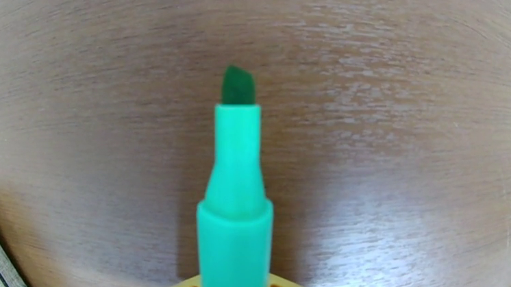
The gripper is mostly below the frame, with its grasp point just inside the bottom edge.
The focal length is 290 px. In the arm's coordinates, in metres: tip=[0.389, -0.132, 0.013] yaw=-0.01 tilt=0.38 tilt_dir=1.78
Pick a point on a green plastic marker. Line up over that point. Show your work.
Green plastic marker: pixel (235, 223)
Going straight down, the gripper lands at: (244, 271)
Gap right in the picture ~ 0.001 m
Gap up in the picture ~ 0.038 m
Picture right, in the arm's axes = (cos(yaw), sin(yaw)) = (cos(-0.01), sin(-0.01)) = (1.000, -0.010)
Picture up, in the arm's axes = (-sin(yaw), cos(yaw)) = (0.010, 1.000)
Move = gap right * picture right + gap up * picture up = 0.001 * (1.000, -0.010) + 0.038 * (0.010, 1.000) = (0.001, 0.038) m
Target = tip + move = (0.389, -0.132) + (0.001, 0.038) = (0.390, -0.094) m
Length of the move = sqrt(0.001**2 + 0.038**2) = 0.038 m
Already lined up (within 0.02 m)? 0.038 >= 0.02, so no
